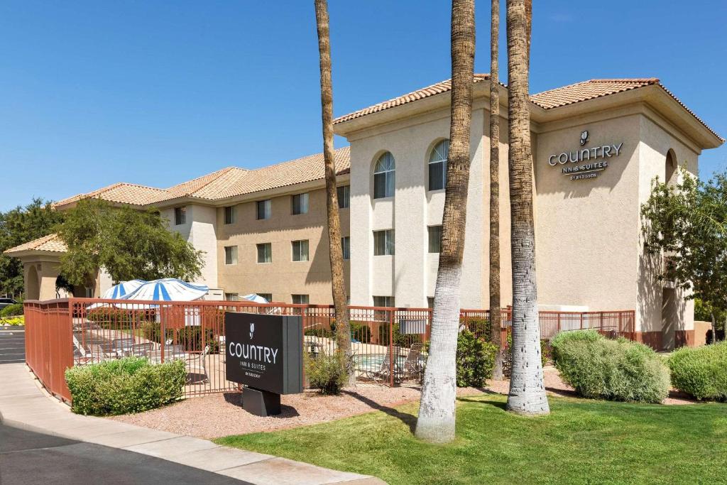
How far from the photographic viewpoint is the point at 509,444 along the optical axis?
8.45m

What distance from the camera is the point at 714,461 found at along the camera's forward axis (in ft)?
24.8

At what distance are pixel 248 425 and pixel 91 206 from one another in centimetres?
2786

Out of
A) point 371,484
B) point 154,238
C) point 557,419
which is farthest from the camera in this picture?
point 154,238

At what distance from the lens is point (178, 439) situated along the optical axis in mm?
8727

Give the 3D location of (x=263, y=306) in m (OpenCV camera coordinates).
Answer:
(-2.67, 1.70, 14.13)

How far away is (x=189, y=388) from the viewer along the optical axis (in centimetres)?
1284

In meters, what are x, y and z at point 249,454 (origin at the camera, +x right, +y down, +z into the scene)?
(-1.69, 3.13, 7.88)

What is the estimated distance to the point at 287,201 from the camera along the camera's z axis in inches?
1355

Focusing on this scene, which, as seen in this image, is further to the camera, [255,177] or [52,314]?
[255,177]

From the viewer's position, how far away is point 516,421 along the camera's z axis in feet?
31.9

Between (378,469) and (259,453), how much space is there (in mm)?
1890

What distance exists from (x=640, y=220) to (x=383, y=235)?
38.3 feet

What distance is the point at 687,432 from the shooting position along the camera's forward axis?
359 inches

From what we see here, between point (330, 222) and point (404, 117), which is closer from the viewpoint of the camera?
point (330, 222)

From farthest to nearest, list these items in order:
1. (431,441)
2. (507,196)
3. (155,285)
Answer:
(507,196) → (155,285) → (431,441)

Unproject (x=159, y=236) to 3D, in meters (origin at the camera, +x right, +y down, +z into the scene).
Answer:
(-12.65, -0.40, 33.00)

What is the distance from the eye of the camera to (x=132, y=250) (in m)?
32.5

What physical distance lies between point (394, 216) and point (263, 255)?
13.2 metres

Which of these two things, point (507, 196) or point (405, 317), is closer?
point (405, 317)

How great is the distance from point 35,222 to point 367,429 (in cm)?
5575

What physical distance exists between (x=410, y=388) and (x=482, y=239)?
10.7 m

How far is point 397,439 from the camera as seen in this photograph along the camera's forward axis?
27.9ft
